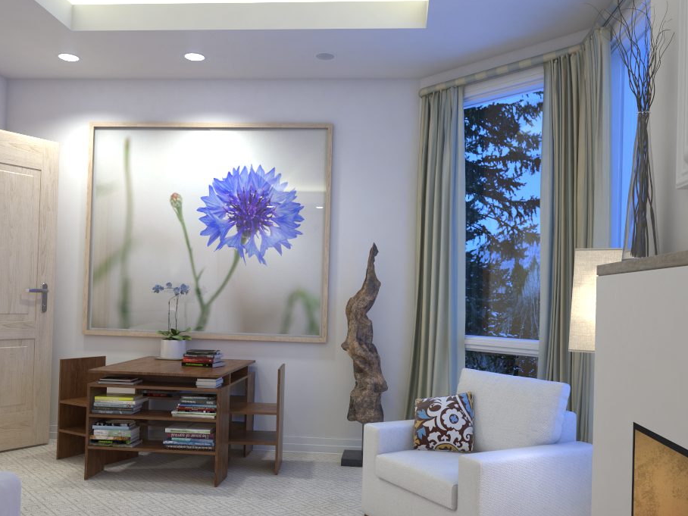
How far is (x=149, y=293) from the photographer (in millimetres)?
4555

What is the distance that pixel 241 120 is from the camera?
4589 millimetres

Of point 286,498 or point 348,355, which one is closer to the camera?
point 286,498

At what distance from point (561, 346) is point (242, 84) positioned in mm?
2684

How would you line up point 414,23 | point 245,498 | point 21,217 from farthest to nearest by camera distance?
point 21,217 > point 414,23 > point 245,498

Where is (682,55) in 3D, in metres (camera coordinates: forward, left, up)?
(1.45, -0.72, 0.43)

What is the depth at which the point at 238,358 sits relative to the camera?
4.49 m

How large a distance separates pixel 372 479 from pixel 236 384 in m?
1.72

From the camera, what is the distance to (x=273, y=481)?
3.68 m

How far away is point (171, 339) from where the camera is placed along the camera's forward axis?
4.33 m

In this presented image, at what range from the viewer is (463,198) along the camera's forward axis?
13.6ft

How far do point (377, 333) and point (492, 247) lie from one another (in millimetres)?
948

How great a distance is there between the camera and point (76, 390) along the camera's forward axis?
163 inches

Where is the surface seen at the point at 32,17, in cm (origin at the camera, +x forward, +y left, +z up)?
(367, 169, 130)

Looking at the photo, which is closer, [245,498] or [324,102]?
[245,498]

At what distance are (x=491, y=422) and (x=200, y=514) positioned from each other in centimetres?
141

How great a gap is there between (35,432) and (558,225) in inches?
138

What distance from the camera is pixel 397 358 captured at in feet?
14.5

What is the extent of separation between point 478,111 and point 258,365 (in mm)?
2178

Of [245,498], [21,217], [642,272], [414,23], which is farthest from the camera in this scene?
[21,217]

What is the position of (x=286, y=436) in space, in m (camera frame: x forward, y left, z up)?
(4.43, 0.39, -1.19)

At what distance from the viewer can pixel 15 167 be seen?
4275mm

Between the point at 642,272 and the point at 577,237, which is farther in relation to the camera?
the point at 577,237
